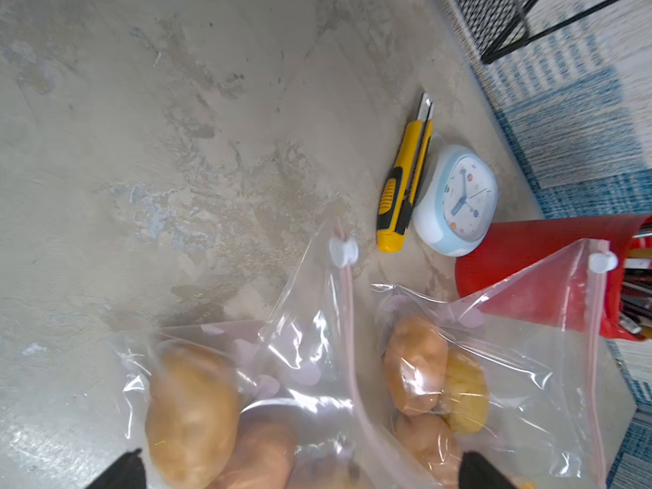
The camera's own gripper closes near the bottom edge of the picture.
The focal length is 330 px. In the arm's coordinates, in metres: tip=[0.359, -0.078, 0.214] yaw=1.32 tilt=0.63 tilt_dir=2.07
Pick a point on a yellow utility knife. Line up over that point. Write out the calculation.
Yellow utility knife: pixel (397, 199)
Spot straight below the gripper: (194, 346)
Gap right in the image ≈ 0.200 m
Gap up in the image ≈ 0.118 m
Image right, in the arm's axes = (cos(yaw), sin(yaw)) = (cos(1.32), sin(1.32)) = (0.248, 0.969)
Image up, in the arm's axes = (-sin(yaw), cos(yaw)) = (-0.969, 0.248)
Move = gap right × image right + gap up × image up = 0.200 × (0.248, 0.969) + 0.118 × (-0.969, 0.248) = (-0.065, 0.223) m
Goal = tip + move = (0.359, -0.078) + (-0.065, 0.223) = (0.294, 0.145) m
Distance to move = √((-0.065)² + 0.223²) = 0.232 m
Lined up to begin with (within 0.02 m)? 0.232 ≥ 0.02, so no
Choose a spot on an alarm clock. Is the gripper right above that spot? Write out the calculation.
Alarm clock: pixel (453, 211)
Spot straight below the gripper: (194, 346)
Gap right in the image ≈ 0.268 m
Gap up in the image ≈ 0.109 m
Image right, in the arm's axes = (cos(yaw), sin(yaw)) = (cos(1.32), sin(1.32)) = (0.248, 0.969)
Image up, in the arm's axes = (-sin(yaw), cos(yaw)) = (-0.969, 0.248)
Move = gap right × image right + gap up × image up = 0.268 × (0.248, 0.969) + 0.109 × (-0.969, 0.248) = (-0.039, 0.287) m
Goal = tip + move = (0.359, -0.078) + (-0.039, 0.287) = (0.320, 0.209) m
Distance to move = √((-0.039)² + 0.287²) = 0.290 m
Lined up (within 0.02 m)? 0.290 ≥ 0.02, so no
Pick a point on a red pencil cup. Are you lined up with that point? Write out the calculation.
Red pencil cup: pixel (522, 242)
Spot straight below the gripper: (194, 346)
Gap right in the image ≈ 0.324 m
Gap up in the image ≈ 0.078 m
Image right, in the arm's axes = (cos(yaw), sin(yaw)) = (cos(1.32), sin(1.32)) = (0.248, 0.969)
Image up, in the arm's axes = (-sin(yaw), cos(yaw)) = (-0.969, 0.248)
Move = gap right × image right + gap up × image up = 0.324 × (0.248, 0.969) + 0.078 × (-0.969, 0.248) = (0.005, 0.333) m
Goal = tip + move = (0.359, -0.078) + (0.005, 0.333) = (0.364, 0.255) m
Distance to move = √(0.005² + 0.333²) = 0.333 m
Lined up (within 0.02 m)? 0.333 ≥ 0.02, so no
